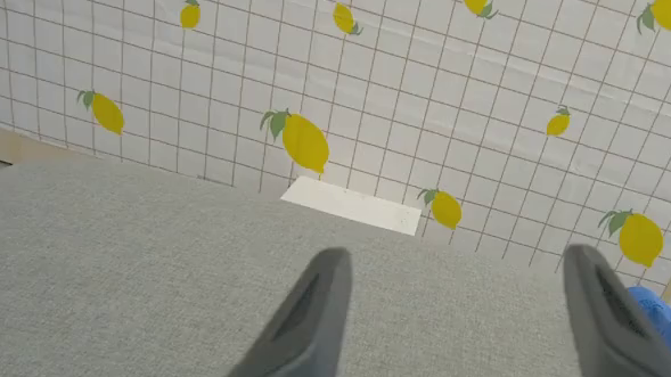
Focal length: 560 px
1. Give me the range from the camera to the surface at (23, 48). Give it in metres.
1.009 m
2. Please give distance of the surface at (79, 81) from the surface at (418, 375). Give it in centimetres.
90.0 cm
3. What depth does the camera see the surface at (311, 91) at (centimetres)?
91.3 cm
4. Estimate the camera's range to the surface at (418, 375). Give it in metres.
0.283 m
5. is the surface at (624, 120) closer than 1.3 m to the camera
yes
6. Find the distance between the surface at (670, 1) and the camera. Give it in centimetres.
72.9 cm
